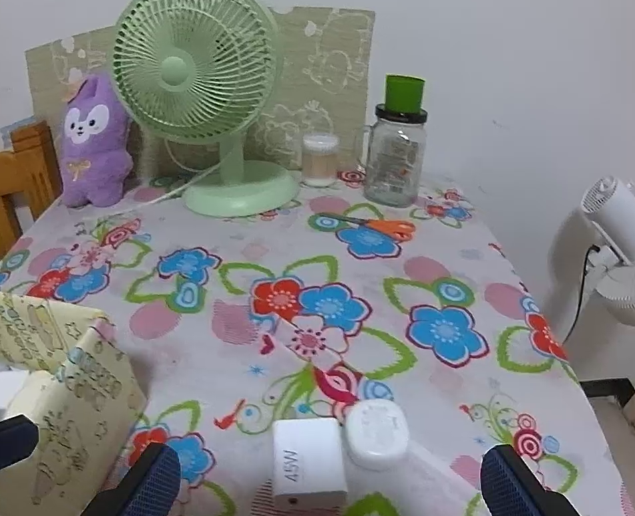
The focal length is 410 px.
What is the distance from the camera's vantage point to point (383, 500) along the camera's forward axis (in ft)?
0.762

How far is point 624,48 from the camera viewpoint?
53.9 cm

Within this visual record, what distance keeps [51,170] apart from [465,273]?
70.5 centimetres

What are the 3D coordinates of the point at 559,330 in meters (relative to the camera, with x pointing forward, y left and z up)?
(0.929, -0.633, -0.164)

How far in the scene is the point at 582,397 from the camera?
303 mm

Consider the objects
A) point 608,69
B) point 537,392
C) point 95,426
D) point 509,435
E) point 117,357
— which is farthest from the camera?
point 608,69

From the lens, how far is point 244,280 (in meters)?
0.430

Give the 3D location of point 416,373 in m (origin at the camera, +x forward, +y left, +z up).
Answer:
(0.327, -0.083, -0.095)

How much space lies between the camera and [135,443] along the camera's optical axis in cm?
26.2

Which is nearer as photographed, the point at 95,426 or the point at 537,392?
the point at 95,426

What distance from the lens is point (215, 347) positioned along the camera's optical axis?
347mm

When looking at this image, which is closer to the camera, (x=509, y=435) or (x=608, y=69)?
(x=509, y=435)

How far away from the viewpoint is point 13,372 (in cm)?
26.7

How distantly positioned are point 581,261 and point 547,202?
0.639 feet

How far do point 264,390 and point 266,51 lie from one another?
34.6cm

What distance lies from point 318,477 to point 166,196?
50.1cm

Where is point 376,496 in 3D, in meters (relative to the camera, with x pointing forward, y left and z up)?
(0.235, -0.039, -0.155)

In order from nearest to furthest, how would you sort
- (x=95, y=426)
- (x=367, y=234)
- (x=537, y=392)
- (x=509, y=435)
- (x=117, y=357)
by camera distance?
1. (x=95, y=426)
2. (x=117, y=357)
3. (x=509, y=435)
4. (x=537, y=392)
5. (x=367, y=234)

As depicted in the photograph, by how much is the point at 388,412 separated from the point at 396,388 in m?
0.046

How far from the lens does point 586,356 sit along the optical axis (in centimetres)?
101.5

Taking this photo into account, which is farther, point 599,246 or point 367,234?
point 599,246

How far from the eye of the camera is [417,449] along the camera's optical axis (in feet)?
0.872

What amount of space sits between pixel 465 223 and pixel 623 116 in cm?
46.8
